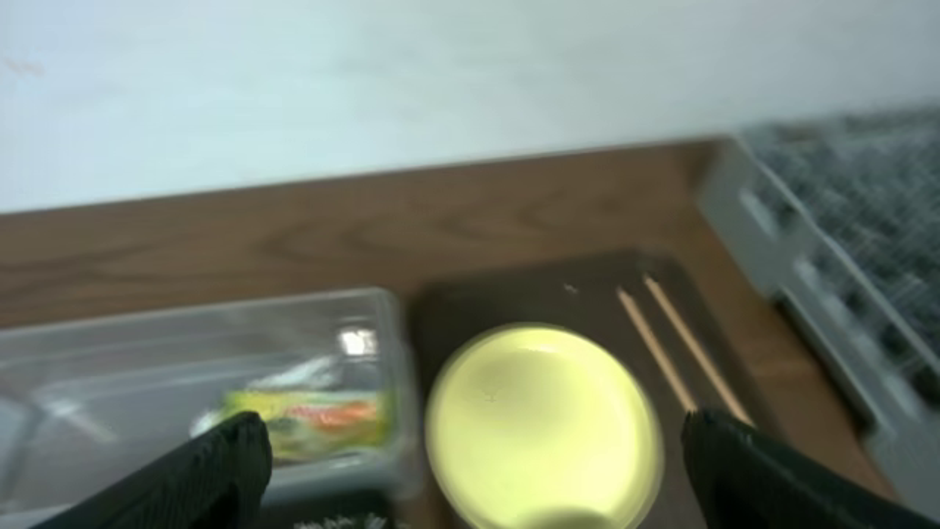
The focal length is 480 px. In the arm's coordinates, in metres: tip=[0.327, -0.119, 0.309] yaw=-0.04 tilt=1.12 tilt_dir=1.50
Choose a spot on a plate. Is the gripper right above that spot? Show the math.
Plate: at (541, 426)
Going straight down, the gripper lands: below the picture
Gap right in the picture ~ 0.081 m
Gap up in the picture ~ 0.111 m
Picture right, in the arm's axes = (cos(yaw), sin(yaw)) = (cos(-0.04), sin(-0.04)) = (0.999, -0.040)
Picture up, in the arm's axes = (-sin(yaw), cos(yaw)) = (0.040, 0.999)
Move = gap right * picture right + gap up * picture up = 0.081 * (0.999, -0.040) + 0.111 * (0.040, 0.999) = (0.085, 0.108) m
Goal = tip + move = (0.327, -0.119) + (0.085, 0.108) = (0.412, -0.011) m
Distance to move = sqrt(0.085**2 + 0.108**2) = 0.137 m
Lined up (within 0.02 m)? 0.137 >= 0.02, so no
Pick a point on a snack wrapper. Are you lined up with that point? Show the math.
Snack wrapper: at (306, 416)
Going straight down, the gripper lands: below the picture
Gap right in the picture ~ -0.113 m
Gap up in the picture ~ 0.107 m
Picture right, in the arm's axes = (cos(yaw), sin(yaw)) = (cos(-0.04), sin(-0.04)) = (0.999, -0.040)
Picture up, in the arm's axes = (-sin(yaw), cos(yaw)) = (0.040, 0.999)
Move = gap right * picture right + gap up * picture up = -0.113 * (0.999, -0.040) + 0.107 * (0.040, 0.999) = (-0.109, 0.111) m
Goal = tip + move = (0.327, -0.119) + (-0.109, 0.111) = (0.218, -0.008) m
Distance to move = sqrt((-0.109)**2 + 0.111**2) = 0.156 m
Lined up (within 0.02 m)? 0.156 >= 0.02, so no
